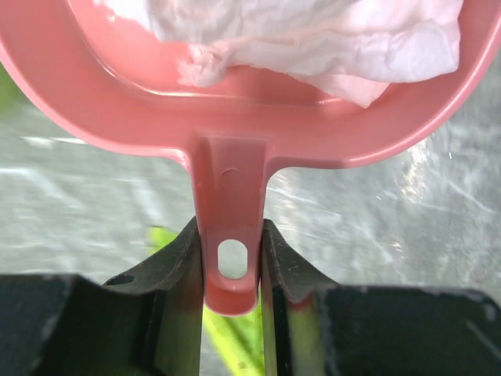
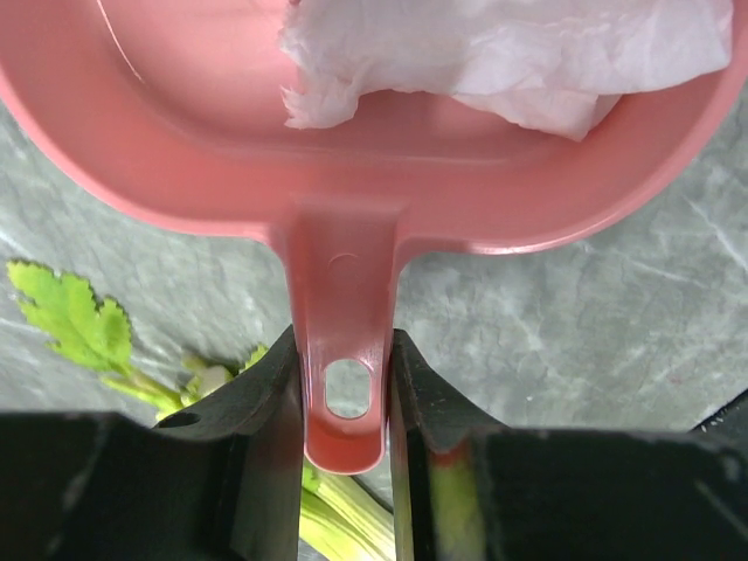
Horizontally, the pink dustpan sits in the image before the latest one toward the left.
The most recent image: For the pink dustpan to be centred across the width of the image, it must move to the right.
